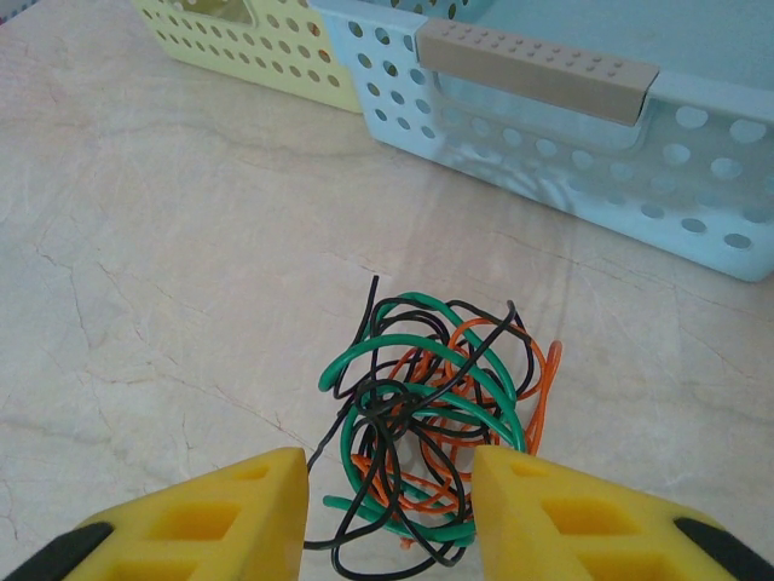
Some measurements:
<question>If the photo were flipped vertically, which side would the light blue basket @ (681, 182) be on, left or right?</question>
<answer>right</answer>
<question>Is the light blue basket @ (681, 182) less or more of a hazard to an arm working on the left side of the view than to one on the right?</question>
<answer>less</answer>
